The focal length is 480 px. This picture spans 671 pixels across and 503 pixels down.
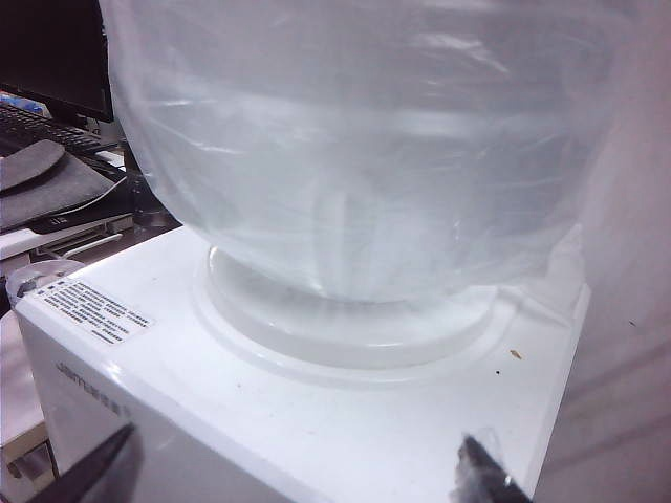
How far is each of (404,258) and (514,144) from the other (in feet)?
0.213

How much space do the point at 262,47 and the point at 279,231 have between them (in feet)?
0.242

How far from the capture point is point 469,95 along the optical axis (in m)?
0.161

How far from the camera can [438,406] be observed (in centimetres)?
23.9

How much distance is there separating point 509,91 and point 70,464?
0.353 metres

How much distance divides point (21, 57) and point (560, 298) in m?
1.044

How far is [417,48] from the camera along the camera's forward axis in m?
0.151

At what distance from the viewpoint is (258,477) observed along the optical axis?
202 millimetres

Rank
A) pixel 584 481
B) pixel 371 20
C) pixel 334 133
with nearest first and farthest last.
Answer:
pixel 371 20
pixel 334 133
pixel 584 481

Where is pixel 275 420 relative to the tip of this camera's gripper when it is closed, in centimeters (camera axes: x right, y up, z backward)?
(-2.2, -4.3, -12.7)

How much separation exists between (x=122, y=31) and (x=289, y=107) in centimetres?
7.5

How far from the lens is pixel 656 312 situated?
38.0 centimetres

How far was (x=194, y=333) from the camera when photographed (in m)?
0.271

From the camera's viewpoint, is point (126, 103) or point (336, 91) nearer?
point (336, 91)

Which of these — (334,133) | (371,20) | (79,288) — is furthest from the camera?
(79,288)

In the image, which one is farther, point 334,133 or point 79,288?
point 79,288

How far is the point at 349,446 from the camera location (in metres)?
0.214

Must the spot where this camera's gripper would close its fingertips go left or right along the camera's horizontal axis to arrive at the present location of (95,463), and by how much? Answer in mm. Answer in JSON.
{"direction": "left", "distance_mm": 32}

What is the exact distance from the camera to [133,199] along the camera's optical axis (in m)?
0.672

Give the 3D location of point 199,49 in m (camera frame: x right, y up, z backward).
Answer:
(-0.050, 0.070, -0.169)

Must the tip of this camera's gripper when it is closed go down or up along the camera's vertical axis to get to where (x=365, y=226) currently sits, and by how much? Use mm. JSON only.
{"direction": "up", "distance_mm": 47}

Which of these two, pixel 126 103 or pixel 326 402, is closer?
pixel 126 103

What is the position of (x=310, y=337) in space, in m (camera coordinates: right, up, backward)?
(-0.016, -0.047, -0.255)

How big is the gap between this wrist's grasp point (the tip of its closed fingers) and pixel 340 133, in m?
0.108

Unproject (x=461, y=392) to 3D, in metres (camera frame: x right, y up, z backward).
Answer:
(0.063, -0.074, -0.249)

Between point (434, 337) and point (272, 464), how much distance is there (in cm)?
11.0

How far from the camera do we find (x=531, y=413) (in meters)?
0.242
